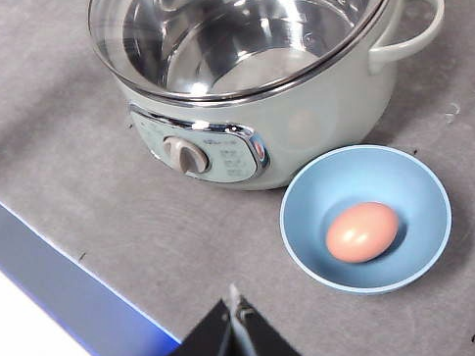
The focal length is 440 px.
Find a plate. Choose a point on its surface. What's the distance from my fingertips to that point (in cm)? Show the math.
Where the fingertips would meet: pixel (233, 308), depth ~ 13.4 cm
Plate: pixel (365, 171), depth ~ 36.4 cm
Forward = object depth - fingertip depth = 36.4 - 13.4 = 23.0 cm
Right of the fingertips ~ 10.8 cm
Down from the fingertips ~ -6.9 cm
Straight-line distance = sqrt(forward**2 + right**2 + down**2) = sqrt(23.0**2 + 10.8**2 + (-6.9)**2) = 26.3 cm
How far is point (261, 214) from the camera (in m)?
0.410
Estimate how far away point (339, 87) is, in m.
0.310
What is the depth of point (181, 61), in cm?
43.1
